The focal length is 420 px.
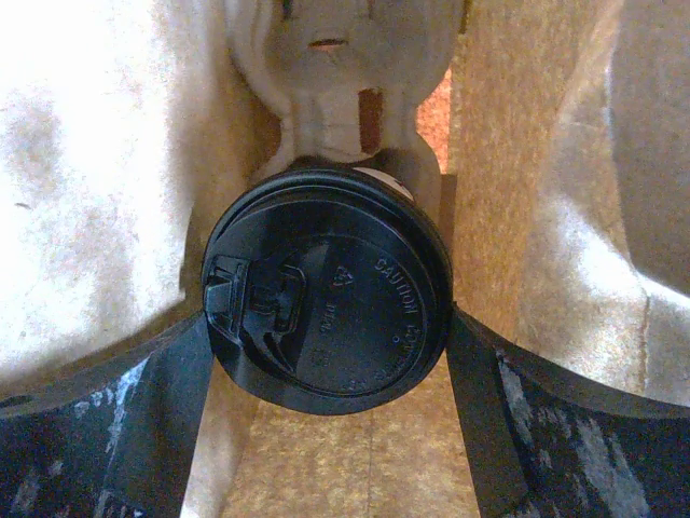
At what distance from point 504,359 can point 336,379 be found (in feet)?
0.181

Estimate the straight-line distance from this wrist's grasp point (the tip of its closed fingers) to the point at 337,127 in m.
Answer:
0.101

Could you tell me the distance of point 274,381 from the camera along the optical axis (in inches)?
5.10

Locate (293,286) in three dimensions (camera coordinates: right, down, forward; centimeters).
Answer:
(-1.6, 0.7, 12.3)

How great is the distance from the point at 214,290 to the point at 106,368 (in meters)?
0.041

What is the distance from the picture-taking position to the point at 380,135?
8.15 inches

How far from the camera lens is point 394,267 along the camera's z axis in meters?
0.119

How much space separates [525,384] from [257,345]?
0.243ft

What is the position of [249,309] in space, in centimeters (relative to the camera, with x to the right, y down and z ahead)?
(-2.9, 1.4, 12.5)

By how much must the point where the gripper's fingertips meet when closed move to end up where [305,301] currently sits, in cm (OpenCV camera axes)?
(-0.6, -0.8, -2.5)

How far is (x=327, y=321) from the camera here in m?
0.125

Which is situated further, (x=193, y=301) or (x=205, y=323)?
(x=193, y=301)

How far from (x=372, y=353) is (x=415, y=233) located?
0.038 meters

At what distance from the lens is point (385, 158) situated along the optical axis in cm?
20.6

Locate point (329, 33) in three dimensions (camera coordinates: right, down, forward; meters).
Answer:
(-0.009, -0.104, 0.193)

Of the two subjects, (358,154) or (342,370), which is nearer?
(342,370)

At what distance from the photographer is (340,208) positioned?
11.7 centimetres

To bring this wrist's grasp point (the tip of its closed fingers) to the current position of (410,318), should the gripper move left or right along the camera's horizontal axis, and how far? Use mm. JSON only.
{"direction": "right", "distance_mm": 24}

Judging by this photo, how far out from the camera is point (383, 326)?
4.88 inches

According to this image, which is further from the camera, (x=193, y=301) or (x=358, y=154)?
(x=358, y=154)

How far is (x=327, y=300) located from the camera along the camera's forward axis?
0.124 metres

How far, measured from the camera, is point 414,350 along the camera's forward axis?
0.102 m

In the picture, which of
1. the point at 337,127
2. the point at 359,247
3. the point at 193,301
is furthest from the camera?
the point at 337,127

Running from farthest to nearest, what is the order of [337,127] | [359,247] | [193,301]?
[337,127] > [193,301] > [359,247]

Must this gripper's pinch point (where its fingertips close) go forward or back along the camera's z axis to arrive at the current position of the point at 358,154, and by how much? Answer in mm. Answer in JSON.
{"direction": "forward", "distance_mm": 57}
